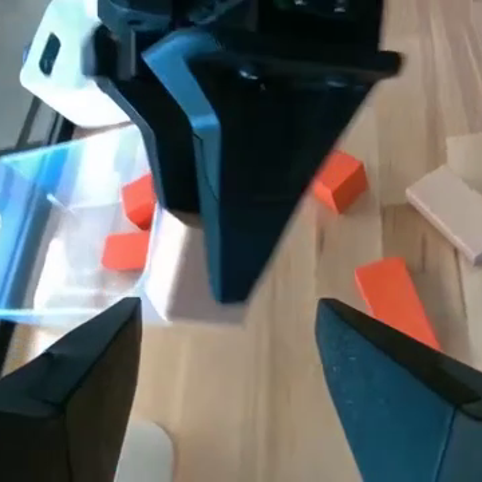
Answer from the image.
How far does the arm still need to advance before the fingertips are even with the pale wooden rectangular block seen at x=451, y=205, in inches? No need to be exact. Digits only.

6

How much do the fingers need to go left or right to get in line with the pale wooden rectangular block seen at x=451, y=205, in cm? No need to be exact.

right: 15

